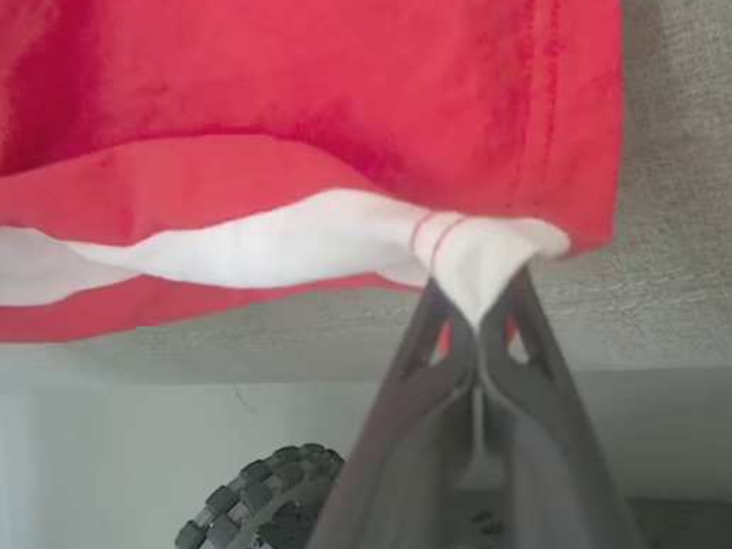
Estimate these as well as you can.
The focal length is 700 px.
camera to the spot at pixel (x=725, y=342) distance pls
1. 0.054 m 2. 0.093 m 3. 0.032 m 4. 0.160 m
4. 0.160 m
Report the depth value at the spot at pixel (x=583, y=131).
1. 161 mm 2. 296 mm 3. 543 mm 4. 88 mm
1. 161 mm
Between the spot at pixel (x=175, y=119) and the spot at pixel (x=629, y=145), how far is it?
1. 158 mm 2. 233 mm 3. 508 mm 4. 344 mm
1. 158 mm
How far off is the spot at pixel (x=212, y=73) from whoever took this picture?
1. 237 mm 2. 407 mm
1. 237 mm
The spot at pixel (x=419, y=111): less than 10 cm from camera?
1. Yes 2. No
2. No
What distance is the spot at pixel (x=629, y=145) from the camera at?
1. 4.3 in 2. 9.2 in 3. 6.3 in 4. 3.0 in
3. 6.3 in
